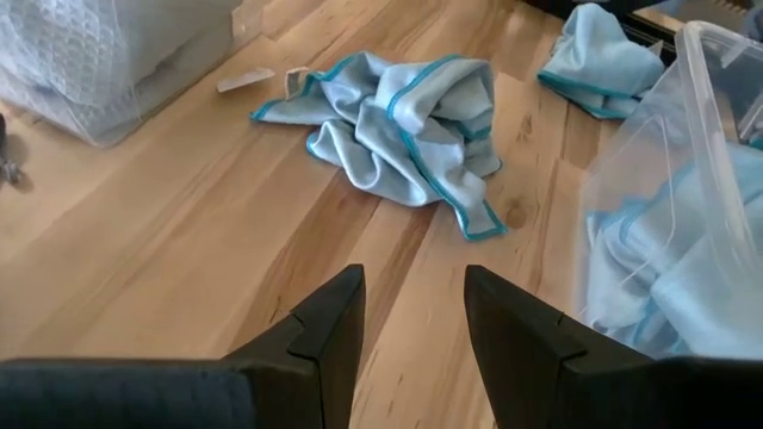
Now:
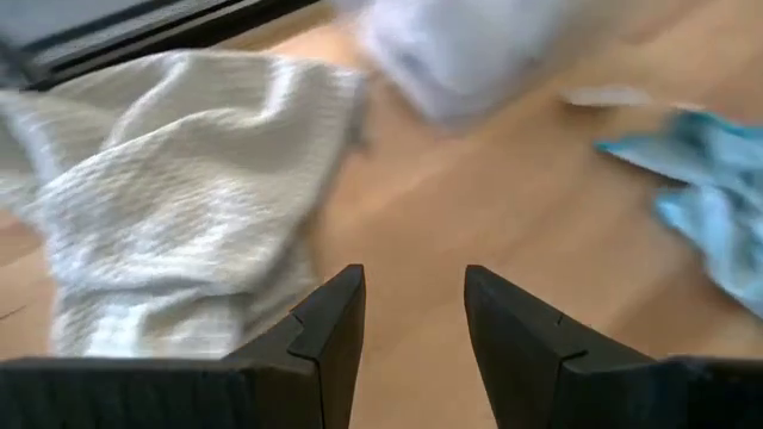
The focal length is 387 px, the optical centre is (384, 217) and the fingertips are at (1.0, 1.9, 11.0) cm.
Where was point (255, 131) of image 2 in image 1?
out of view
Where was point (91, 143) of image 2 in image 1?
out of view
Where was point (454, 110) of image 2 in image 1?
[107, 123]
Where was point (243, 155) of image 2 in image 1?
out of view
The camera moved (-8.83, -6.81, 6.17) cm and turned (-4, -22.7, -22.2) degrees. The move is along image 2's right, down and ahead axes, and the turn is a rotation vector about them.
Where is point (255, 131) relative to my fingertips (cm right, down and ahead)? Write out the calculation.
Same point in image 1: out of view, so can't triangulate
Depth by eye ≈ 24.3 cm
Right of the camera = (x − centre x) × depth / focal length = (255 − 384) × 24.3 / 387 = -8.1 cm
Down from the camera = (y − centre y) × depth / focal length = (131 − 217) × 24.3 / 387 = -5.4 cm
From the fingertips = (right, down, depth) − fingertips = (-8.1, -5.4, 24.3) − (1.0, 1.9, 11.0) = (-9.1, -7.3, 13.3) cm
Would closing now pinch that exact spot? no
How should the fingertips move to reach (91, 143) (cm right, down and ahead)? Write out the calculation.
Same point in image 1: out of view, so can't triangulate
Depth by eye ≈ 23.9 cm
Right of the camera ≈ -18.4 cm
Down from the camera ≈ -4.7 cm
From the fingertips = (right, down, depth) − fingertips = (-18.4, -4.7, 23.9) − (1.0, 1.9, 11.0) = (-19.4, -6.6, 12.9) cm
Would closing now pinch that exact spot? no
